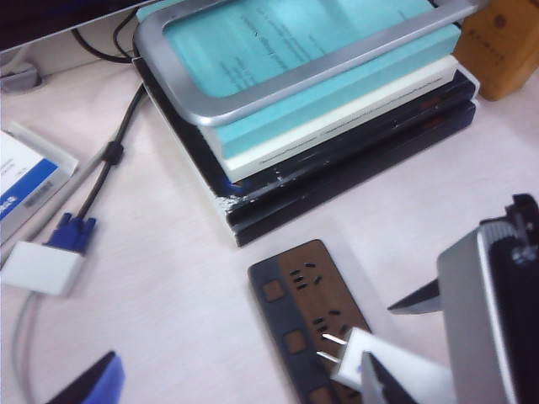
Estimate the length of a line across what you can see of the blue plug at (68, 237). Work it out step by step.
Physical span ≈ 3.0 cm
Edges: (66, 249), (73, 218)
Span in pixels = √((73 − 66)² + (249 − 218)²) = 32 px
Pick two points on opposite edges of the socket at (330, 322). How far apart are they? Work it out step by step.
Physical span ≈ 7.0 cm
Edges: (277, 346), (360, 310)
Span in pixels = √((360 − 277)² + (346 − 310)²) = 90 px
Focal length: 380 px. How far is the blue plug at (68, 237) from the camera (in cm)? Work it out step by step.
Depth = focal length × physical span ÷ span in pixels = 380 × 3.0 ÷ 32 = 35.6 cm
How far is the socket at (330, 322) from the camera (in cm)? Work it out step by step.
Depth = focal length × physical span ÷ span in pixels = 380 × 7.0 ÷ 90 = 29.6 cm
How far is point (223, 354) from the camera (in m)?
0.313
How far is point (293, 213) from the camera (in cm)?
36.1
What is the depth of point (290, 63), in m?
0.332
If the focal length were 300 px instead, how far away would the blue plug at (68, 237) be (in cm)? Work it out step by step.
Depth = focal length × physical span ÷ span in pixels = 300 × 3.0 ÷ 32 = 28.1 cm
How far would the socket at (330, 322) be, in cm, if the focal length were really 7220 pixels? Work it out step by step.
Depth = focal length × physical span ÷ span in pixels = 7220 × 7.0 ÷ 90 = 561.6 cm
